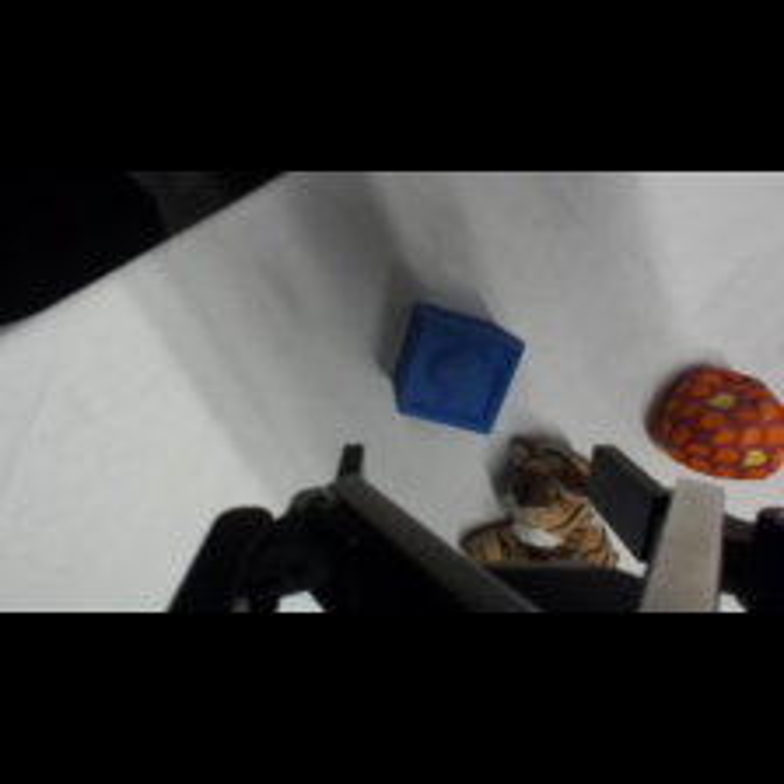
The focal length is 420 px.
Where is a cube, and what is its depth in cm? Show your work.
Position in the image: (456, 365)
Opposite edges: (441, 421), (471, 316)
Span in pixels = √((471 - 441)² + (421 - 316)²) = 109 px
True span ≈ 6.0 cm
Depth = focal length × true span / span in pixels = 420 × 6.0 / 109 = 23.1 cm
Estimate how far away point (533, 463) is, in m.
0.273
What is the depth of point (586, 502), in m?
0.257
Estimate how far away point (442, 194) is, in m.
0.248
